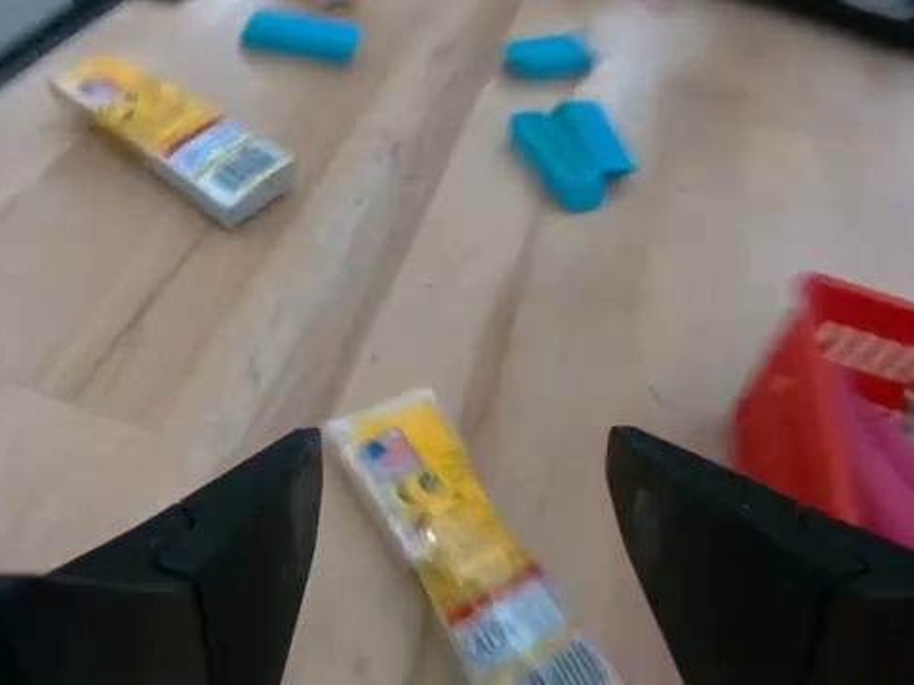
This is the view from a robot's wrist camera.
Relative to the gripper, the yellow packet seen at <404, 455> is on the left.
Horizontally, the small blue rectangular block seen at <551, 56> is offset from the gripper to the right.
From the hand camera's perspective, the yellow packet seen at <404, 455> is offset from the gripper centerline by 1.2 inches down.
The lateral correction needed for the red basket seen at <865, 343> is to the right.
The yellow packet seen at <404, 455> lies ahead of the gripper tips, along the gripper axis, by 2.0 inches.
To face the small blue rectangular block seen at <551, 56> head-on, the arm should shift in its camera frame up.
The axial distance from the jaws to the small blue rectangular block seen at <551, 56> is 10.5 inches.
